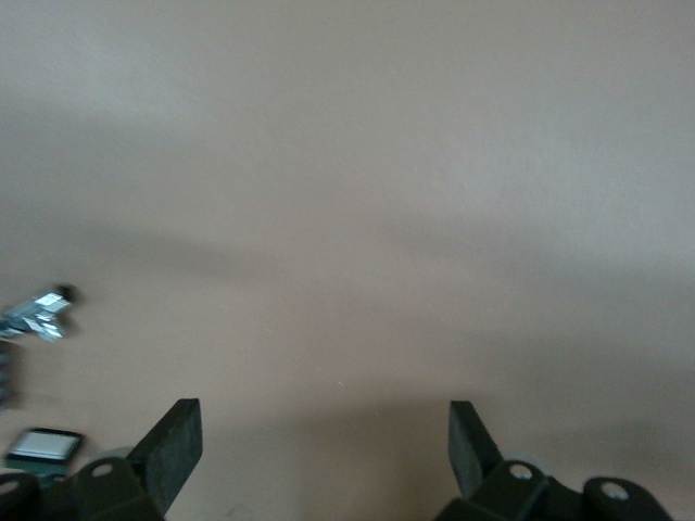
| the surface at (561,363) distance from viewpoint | 40.6 cm. |
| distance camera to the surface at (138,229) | 34.3 cm. |
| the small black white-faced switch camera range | 36.3 cm. |
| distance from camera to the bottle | Not in the image. |
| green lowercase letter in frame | No. |
